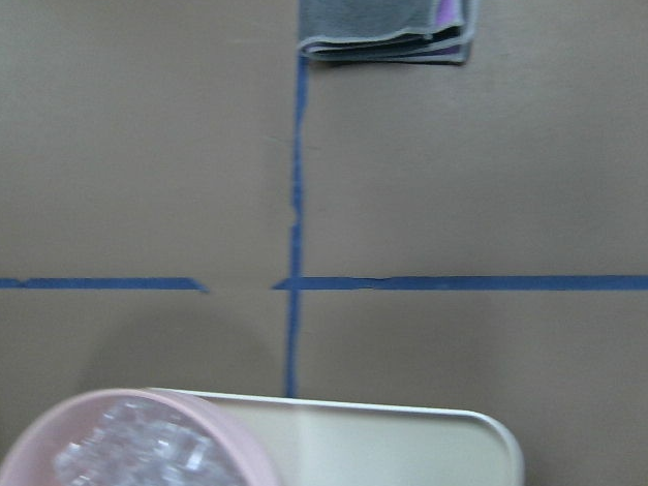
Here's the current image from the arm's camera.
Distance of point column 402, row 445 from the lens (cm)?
33.3 centimetres.
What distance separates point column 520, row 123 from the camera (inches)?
13.6 inches from the camera.
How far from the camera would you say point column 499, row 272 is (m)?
0.341 metres or so.
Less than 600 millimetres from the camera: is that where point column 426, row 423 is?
yep
